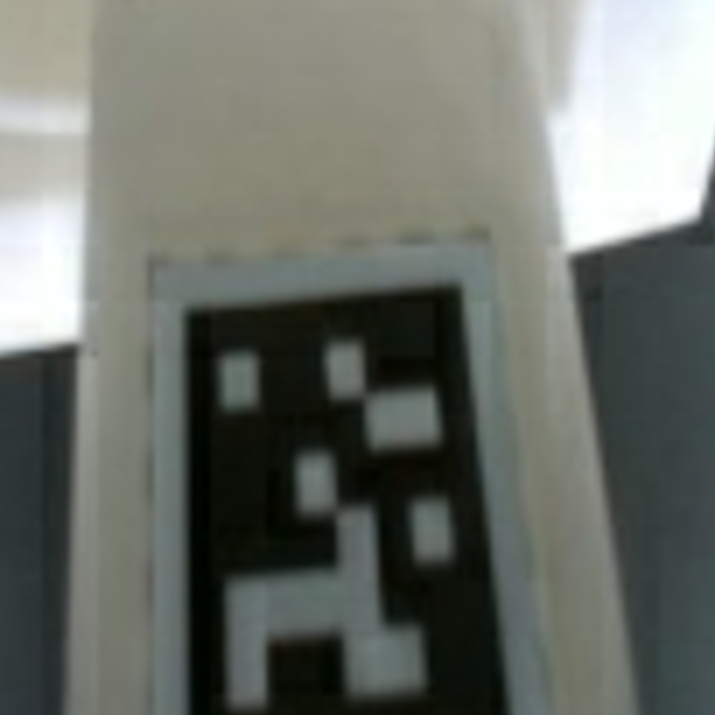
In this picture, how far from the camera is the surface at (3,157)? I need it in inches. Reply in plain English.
Its depth is about 5.6 inches.
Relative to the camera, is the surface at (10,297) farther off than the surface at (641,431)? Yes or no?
no
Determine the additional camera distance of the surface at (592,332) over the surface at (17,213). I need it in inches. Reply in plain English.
by 3.3 inches
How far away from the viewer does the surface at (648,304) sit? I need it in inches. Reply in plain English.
Roughly 8.7 inches from the viewpoint.
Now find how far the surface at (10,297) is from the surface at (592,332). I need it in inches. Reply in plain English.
Close to 4.7 inches.
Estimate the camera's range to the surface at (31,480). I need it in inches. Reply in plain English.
Maybe 9.5 inches.
